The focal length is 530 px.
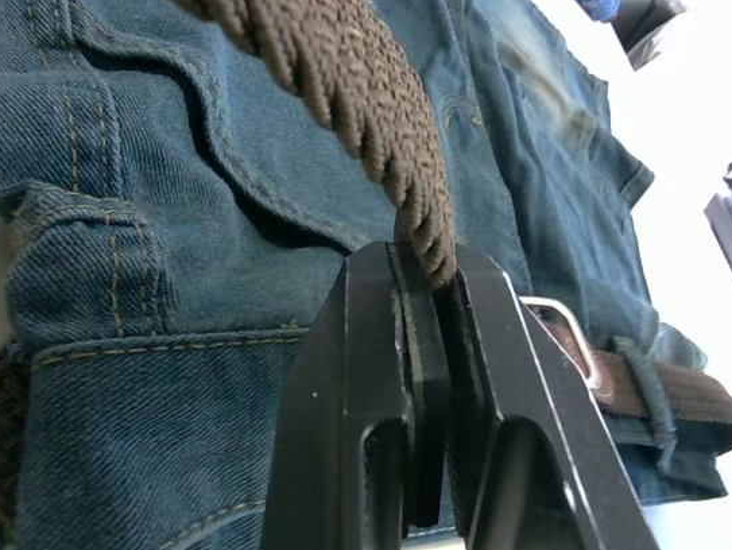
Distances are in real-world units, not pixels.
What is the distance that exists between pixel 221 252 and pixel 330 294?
75 mm

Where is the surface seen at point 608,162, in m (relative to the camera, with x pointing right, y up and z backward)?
(0.200, 0.093, -0.430)

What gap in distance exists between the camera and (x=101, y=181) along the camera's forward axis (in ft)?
0.414

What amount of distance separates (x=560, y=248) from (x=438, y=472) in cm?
23.2

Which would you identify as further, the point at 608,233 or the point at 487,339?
the point at 608,233

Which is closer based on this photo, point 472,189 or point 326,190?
point 326,190

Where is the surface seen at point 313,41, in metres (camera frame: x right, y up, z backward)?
(-0.006, 0.027, -0.061)

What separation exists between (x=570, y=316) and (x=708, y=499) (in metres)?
0.165

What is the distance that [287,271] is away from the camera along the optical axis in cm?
15.4

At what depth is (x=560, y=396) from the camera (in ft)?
0.205

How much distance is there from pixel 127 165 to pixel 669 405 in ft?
0.853

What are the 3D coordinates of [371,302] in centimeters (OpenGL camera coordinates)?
(0.1, -0.4, -7.0)

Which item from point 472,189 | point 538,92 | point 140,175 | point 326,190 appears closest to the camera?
point 140,175

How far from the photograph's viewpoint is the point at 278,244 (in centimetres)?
16.5

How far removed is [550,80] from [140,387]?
1.304 ft

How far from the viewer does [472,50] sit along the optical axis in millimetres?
309

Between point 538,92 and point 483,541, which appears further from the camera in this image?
point 538,92

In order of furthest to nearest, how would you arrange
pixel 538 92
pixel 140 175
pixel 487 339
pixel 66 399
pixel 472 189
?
pixel 538 92
pixel 472 189
pixel 140 175
pixel 66 399
pixel 487 339

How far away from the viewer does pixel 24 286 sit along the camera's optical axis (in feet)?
0.332

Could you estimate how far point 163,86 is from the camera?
14.8cm

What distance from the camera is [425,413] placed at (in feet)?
0.207

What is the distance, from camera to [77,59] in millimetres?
142

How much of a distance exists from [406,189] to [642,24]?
43.56 inches
